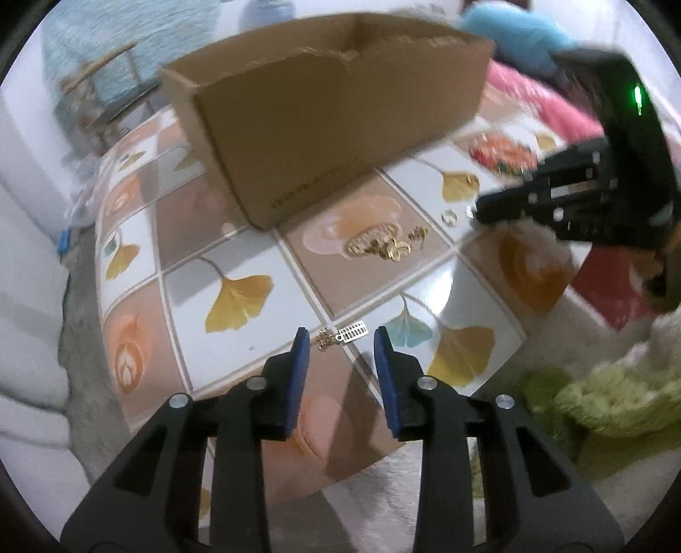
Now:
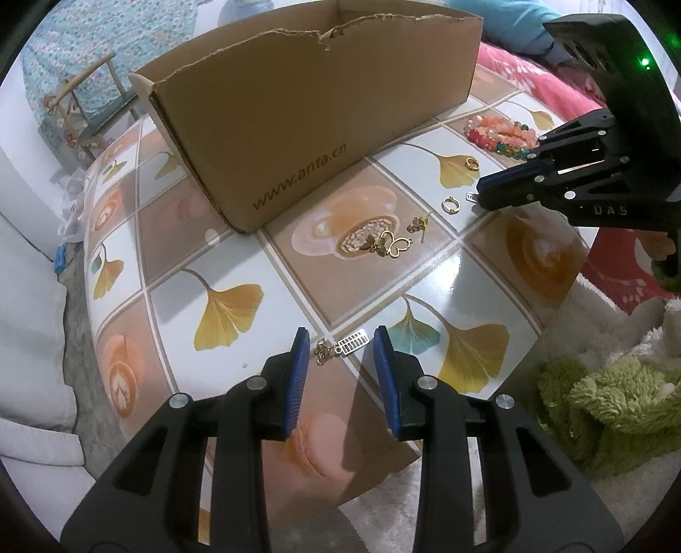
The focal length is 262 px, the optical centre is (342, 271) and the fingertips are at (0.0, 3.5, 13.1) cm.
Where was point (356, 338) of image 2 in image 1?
[356, 329]
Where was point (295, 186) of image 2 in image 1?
[309, 190]
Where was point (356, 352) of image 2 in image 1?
[355, 341]
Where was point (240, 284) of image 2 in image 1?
[253, 275]
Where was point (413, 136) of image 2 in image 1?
[421, 151]
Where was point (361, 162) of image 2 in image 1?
[372, 173]
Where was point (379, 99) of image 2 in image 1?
[393, 116]
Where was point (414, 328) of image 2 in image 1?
[409, 323]
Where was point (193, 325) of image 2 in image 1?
[205, 309]
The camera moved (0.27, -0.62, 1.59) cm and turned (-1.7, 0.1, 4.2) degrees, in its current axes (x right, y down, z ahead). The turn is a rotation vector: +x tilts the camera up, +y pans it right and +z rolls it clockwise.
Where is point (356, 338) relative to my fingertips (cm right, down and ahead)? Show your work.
Match in image 1: (356, 329)
Lens distortion: too large to triangulate
Depth ≈ 13.0 cm
Right of the camera = (x − centre x) × depth / focal length = (356 − 342) × 13.0 / 262 = 0.7 cm
Down from the camera = (y − centre y) × depth / focal length = (338 − 271) × 13.0 / 262 = 3.3 cm
Offset = (right, down, depth) − fingertips = (0.7, 3.3, 13.0) − (0.0, 3.5, 13.1) = (0.7, -0.2, -0.1) cm
Is that point where the fingertips would close? yes
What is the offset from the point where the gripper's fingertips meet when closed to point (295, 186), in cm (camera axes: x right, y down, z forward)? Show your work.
Match in image 1: (309, 190)
Lens distortion: small
Corrected for the turn = (309, 190) rotated by (1.7, -0.1, -4.2) degrees = (302, 184)
Disparity in x = 302 − 295 = 7 px, too small to triangulate
Depth ≈ 16.0 cm
Right of the camera ≈ -3.0 cm
Down from the camera ≈ -5.5 cm
Offset = (right, down, depth) − fingertips = (-3.0, -5.5, 16.0) − (0.0, 3.5, 13.1) = (-3.0, -9.0, 2.9) cm
Is that point where the fingertips would close? no
